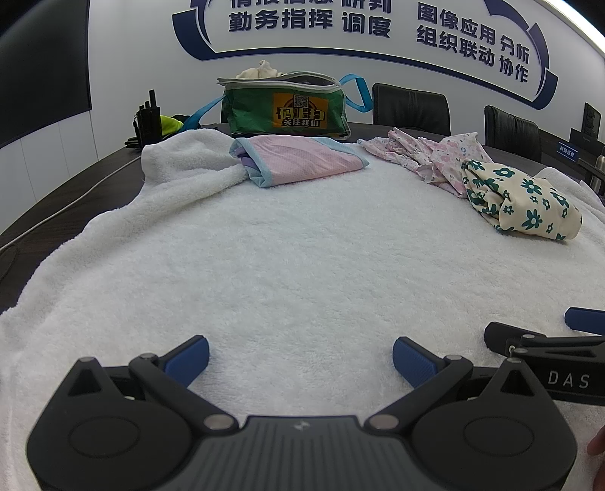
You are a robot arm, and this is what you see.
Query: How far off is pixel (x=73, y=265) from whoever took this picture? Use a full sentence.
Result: Pixel (x=73, y=265) lies at roughly 7.3 inches from the camera.
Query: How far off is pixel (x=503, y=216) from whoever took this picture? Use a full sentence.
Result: Pixel (x=503, y=216) lies at roughly 10.0 inches from the camera.
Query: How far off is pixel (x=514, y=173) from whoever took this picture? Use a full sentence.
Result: Pixel (x=514, y=173) lies at roughly 10.9 inches from the camera.
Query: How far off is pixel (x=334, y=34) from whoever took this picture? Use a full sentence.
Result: Pixel (x=334, y=34) lies at roughly 67.1 inches from the camera.
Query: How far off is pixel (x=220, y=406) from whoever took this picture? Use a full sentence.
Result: Pixel (x=220, y=406) lies at roughly 4.7 inches from the camera.
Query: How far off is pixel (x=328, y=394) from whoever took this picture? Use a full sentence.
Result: Pixel (x=328, y=394) lies at roughly 5.0 inches from the camera.
